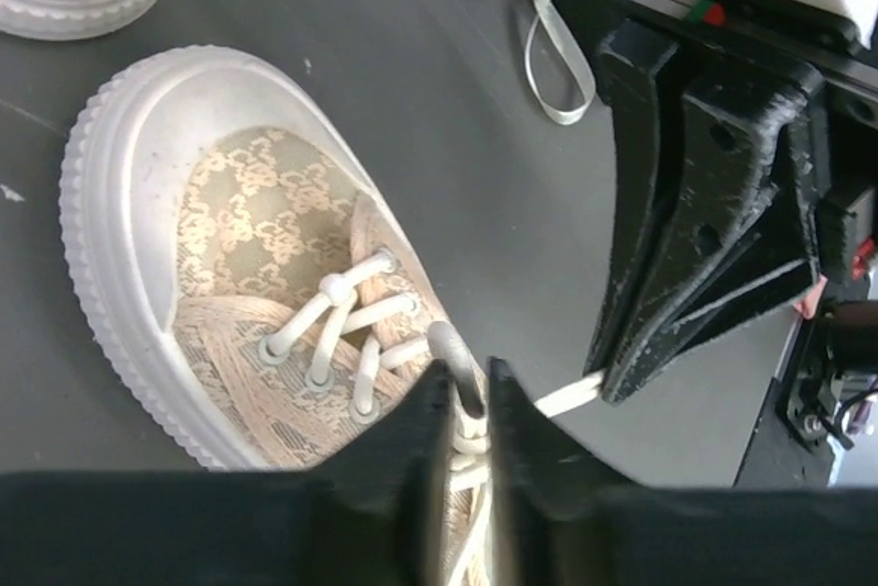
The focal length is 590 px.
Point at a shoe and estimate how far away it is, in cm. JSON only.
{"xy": [259, 300], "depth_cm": 17.0}
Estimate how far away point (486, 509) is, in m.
0.183
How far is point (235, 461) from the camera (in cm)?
18.3
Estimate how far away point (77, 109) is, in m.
0.188
